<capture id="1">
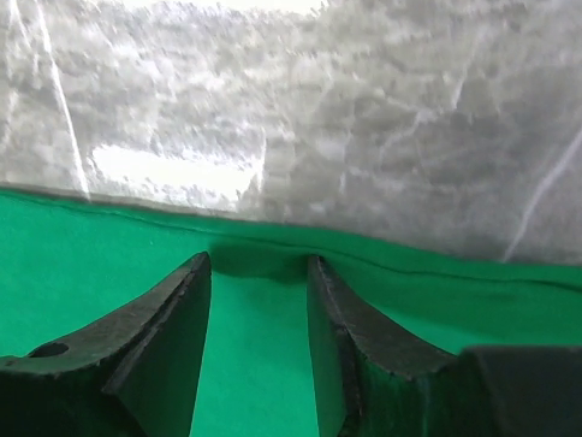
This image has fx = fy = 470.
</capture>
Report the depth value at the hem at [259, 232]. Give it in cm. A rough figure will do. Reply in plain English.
The range from the camera to the hem at [259, 232] is 15 cm.
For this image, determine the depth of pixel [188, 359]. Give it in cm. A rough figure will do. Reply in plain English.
Pixel [188, 359] is at a depth of 11 cm.
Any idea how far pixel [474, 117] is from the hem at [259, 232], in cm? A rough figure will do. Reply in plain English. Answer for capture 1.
Going straight from pixel [474, 117] to the hem at [259, 232] covers 7 cm.
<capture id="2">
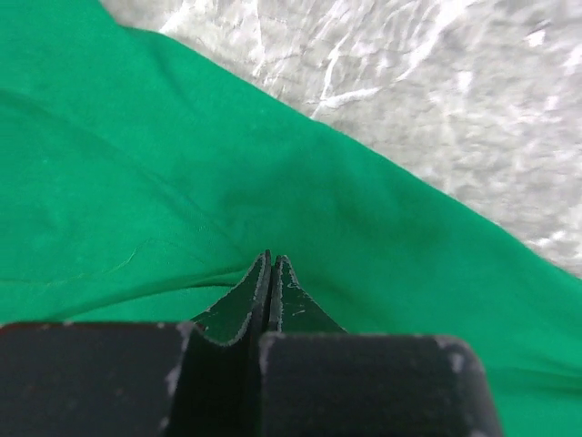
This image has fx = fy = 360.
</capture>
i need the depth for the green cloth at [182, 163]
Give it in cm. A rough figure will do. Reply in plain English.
From the lens, the green cloth at [182, 163] is about 14 cm away.
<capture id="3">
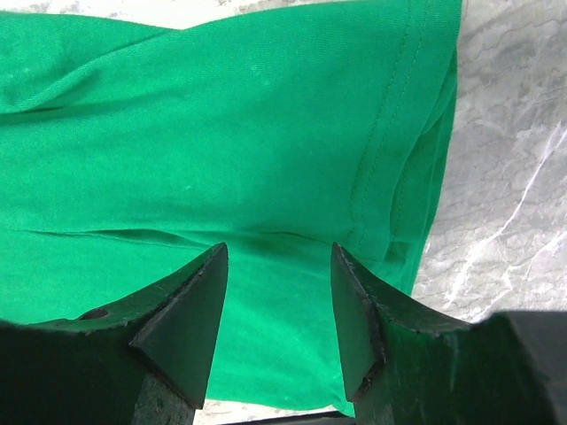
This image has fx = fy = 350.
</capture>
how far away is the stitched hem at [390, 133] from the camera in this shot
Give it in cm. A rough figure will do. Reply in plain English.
The range from the camera to the stitched hem at [390, 133] is 15 cm.
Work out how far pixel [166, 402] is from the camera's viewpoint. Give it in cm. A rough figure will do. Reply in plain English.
Seen from the camera, pixel [166, 402] lies at a depth of 8 cm.
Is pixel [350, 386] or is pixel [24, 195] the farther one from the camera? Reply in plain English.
Of the two, pixel [350, 386] and pixel [24, 195], the farther is pixel [24, 195].
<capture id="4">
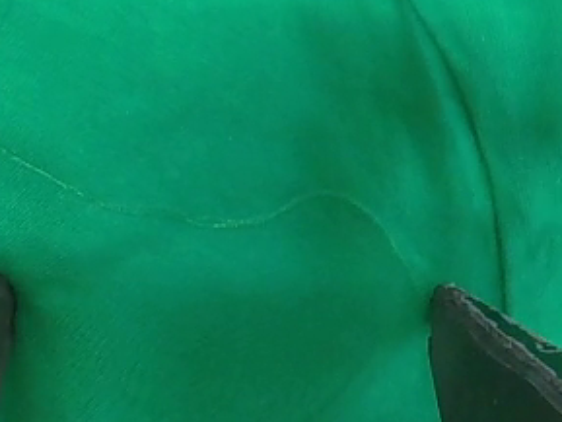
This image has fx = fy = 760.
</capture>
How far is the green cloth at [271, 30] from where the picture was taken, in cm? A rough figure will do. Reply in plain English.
The green cloth at [271, 30] has a depth from the camera of 15 cm.
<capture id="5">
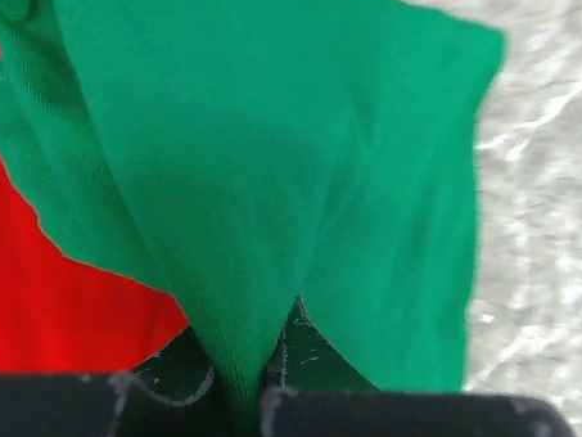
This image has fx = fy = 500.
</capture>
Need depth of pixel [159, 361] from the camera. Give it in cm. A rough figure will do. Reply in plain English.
The photo places pixel [159, 361] at a depth of 8 cm.
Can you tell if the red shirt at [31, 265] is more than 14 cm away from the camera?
Yes.
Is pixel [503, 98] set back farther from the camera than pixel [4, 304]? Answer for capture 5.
Yes.
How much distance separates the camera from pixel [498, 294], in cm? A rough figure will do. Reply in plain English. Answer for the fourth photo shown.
In camera coordinates, pixel [498, 294] has a depth of 17 cm.
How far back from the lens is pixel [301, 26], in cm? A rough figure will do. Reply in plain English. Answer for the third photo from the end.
Pixel [301, 26] sits 14 cm from the camera.
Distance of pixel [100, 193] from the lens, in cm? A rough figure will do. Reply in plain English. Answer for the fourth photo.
Pixel [100, 193] has a depth from the camera of 15 cm.
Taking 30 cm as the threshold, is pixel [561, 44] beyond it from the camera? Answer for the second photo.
No.
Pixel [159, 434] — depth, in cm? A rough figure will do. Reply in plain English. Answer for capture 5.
Pixel [159, 434] lies at roughly 4 cm from the camera.
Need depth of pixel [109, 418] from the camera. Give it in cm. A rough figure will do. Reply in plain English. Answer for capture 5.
Seen from the camera, pixel [109, 418] lies at a depth of 3 cm.
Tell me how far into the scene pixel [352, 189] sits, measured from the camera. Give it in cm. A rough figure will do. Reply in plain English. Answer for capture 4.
By my estimate, pixel [352, 189] is 16 cm from the camera.
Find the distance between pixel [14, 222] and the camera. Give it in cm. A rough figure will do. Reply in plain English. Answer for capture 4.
The estimated depth of pixel [14, 222] from the camera is 14 cm.
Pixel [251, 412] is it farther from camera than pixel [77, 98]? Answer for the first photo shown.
Yes.
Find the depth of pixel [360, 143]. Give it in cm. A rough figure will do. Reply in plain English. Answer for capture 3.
The scene depth at pixel [360, 143] is 16 cm.
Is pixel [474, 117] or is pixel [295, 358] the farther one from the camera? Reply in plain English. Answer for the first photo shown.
Of pixel [474, 117] and pixel [295, 358], the more remote from the camera is pixel [295, 358].
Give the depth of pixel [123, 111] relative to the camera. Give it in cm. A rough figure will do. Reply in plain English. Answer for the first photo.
Pixel [123, 111] sits 14 cm from the camera.
